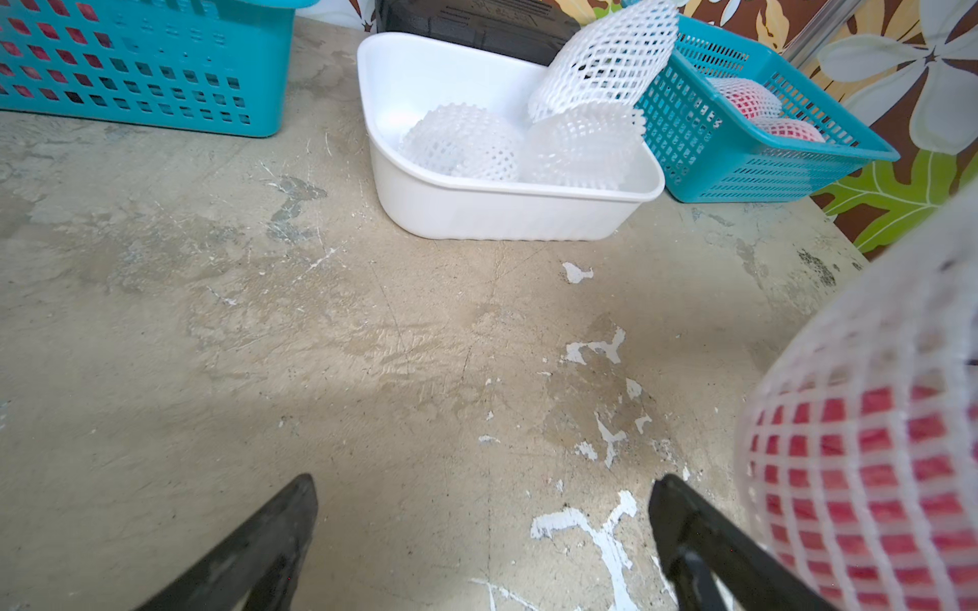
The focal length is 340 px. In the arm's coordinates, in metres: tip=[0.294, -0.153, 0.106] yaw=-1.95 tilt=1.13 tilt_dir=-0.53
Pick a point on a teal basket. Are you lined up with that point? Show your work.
Teal basket: at (725, 162)
Going straight down, the gripper lands at: (425, 529)
Offset right in the image: about 0.261 m
Offset up in the image: about 0.301 m
Image right, in the arm's axes = (cos(yaw), sin(yaw)) = (cos(-1.95), sin(-1.95)) = (-0.370, -0.929)
Image up, in the arm's axes = (-sin(yaw), cos(yaw)) = (0.929, -0.370)
Move = offset right * image right + offset up * image up = 0.261 * (-0.370, -0.929) + 0.301 * (0.929, -0.370) = (0.183, -0.354) m
Goal = tip + move = (0.294, -0.153) + (0.183, -0.354) = (0.477, -0.507) m
Length of the move = sqrt(0.183^2 + (-0.354)^2) = 0.399 m
Lined up (within 0.02 m)? 0.399 >= 0.02, so no
